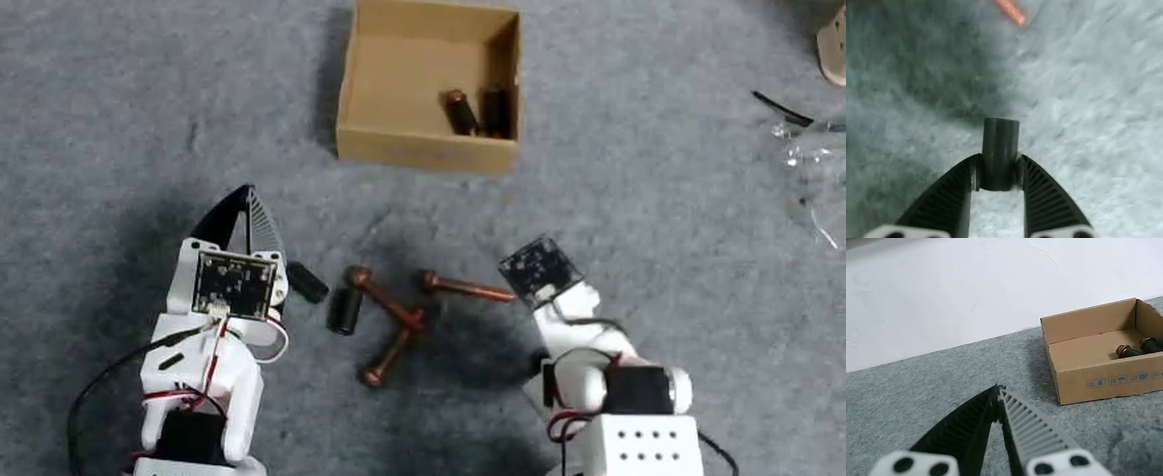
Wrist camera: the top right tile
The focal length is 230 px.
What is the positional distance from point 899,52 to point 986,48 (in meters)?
0.050

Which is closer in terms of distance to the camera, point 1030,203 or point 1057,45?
point 1030,203

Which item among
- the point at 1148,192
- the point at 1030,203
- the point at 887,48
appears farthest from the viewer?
the point at 1148,192

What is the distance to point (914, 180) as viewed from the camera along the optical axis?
0.150 metres

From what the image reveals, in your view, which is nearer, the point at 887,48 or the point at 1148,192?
the point at 887,48

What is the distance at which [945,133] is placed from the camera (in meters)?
0.146

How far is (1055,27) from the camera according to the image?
0.462 ft

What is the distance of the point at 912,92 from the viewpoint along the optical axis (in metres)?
0.139

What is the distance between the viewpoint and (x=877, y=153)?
0.144 meters

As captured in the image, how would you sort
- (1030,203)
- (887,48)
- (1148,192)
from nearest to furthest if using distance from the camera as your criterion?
1. (1030,203)
2. (887,48)
3. (1148,192)

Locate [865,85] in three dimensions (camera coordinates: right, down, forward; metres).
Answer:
(-0.080, -0.019, 0.136)

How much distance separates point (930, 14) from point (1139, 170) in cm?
17.2

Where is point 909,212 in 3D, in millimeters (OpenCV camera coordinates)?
(-32, 32, 80)

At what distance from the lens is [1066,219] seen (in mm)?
81

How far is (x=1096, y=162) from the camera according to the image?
16.0 centimetres

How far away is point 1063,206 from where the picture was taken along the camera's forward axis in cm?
8.6

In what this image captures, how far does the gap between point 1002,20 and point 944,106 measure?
0.062 meters

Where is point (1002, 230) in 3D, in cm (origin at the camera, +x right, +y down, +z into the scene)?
(-0.2, 7.8, 16.4)

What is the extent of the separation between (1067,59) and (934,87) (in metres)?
0.084

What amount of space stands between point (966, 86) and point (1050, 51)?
5.6 cm

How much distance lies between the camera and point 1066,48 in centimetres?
14.4

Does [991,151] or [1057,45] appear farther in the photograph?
[1057,45]

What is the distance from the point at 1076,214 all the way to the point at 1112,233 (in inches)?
4.57
